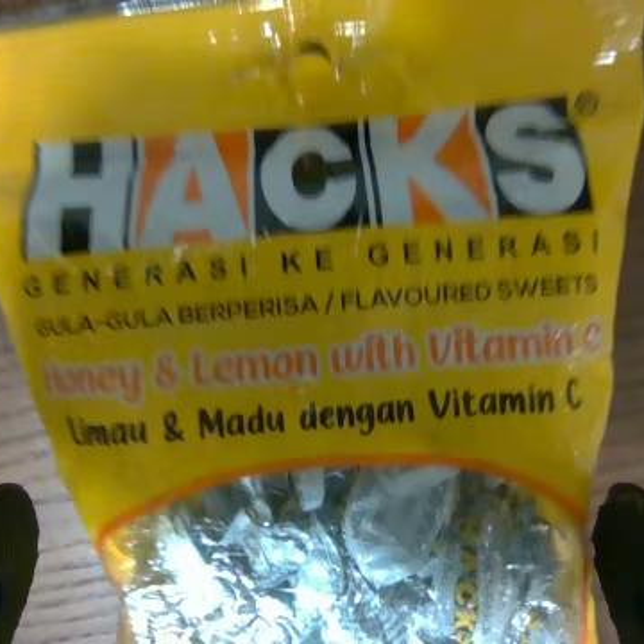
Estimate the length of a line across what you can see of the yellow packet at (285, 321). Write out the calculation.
Real size ≈ 9.4 cm
Edge pixels: (8, 321), (612, 321)
Apparent size = 612 - 8 = 604 px
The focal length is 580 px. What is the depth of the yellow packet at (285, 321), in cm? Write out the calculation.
Distance = focal length · real size / apparent size = 580 · 9.4 / 604 = 9.0 cm
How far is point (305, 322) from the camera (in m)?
0.086
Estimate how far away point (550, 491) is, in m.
0.089
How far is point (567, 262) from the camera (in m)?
0.087
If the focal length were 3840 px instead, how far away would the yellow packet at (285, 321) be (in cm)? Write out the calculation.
Distance = focal length · real size / apparent size = 3840 · 9.4 / 604 = 59.8 cm
